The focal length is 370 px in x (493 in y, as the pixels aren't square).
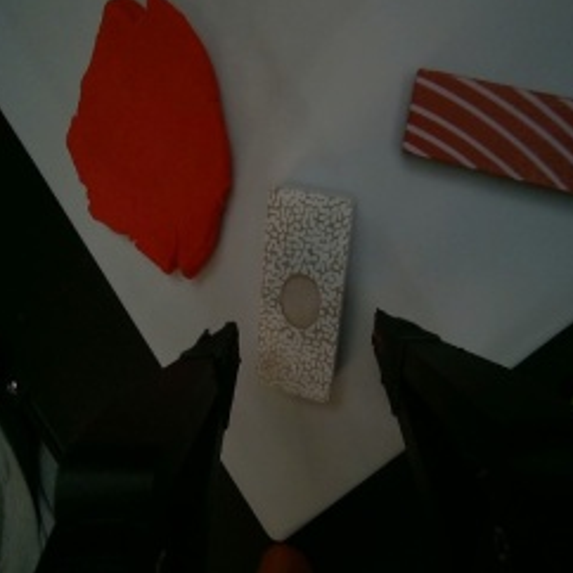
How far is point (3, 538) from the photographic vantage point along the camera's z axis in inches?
10.94

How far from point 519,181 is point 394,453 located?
0.112 meters

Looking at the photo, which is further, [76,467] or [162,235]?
[162,235]

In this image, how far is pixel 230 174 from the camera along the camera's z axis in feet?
0.599

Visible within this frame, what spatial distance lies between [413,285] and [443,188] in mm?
35

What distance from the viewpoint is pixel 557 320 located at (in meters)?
0.161

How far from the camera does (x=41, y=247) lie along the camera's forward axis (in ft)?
0.753

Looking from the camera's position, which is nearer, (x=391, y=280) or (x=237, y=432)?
(x=391, y=280)

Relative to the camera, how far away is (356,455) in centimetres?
19.6

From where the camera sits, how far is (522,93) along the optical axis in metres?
0.141

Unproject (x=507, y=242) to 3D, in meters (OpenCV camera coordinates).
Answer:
(0.097, -0.014, 0.161)

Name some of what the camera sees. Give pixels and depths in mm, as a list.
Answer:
- speckled white block [304, 285]: 168 mm

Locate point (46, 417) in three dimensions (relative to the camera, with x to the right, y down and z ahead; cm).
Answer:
(-16.5, 6.8, 25.3)

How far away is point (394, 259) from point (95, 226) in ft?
0.545

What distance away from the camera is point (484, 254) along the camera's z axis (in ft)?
0.539

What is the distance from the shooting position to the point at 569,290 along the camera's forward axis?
0.158 metres

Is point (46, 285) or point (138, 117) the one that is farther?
point (46, 285)
